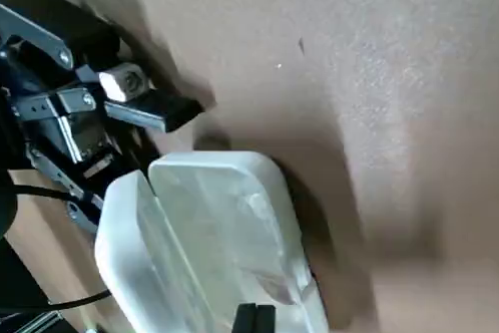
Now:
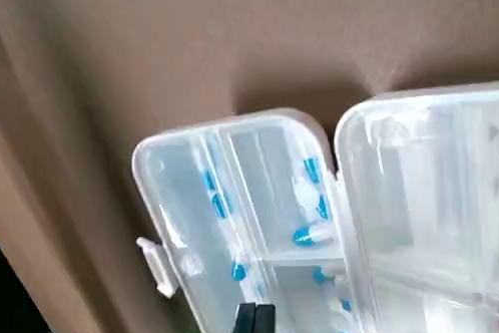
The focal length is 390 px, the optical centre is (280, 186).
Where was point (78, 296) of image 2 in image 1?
[62, 266]
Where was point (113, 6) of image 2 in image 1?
hidden
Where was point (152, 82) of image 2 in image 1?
hidden
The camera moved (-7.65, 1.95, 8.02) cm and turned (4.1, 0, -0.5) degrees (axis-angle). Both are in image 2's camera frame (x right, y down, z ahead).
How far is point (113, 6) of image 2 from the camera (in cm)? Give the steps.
Match in image 1: hidden, so can't triangulate
Depth by eye ≈ 18.5 cm
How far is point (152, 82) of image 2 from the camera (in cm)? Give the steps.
Match in image 1: hidden, so can't triangulate
Depth by eye ≈ 19.2 cm
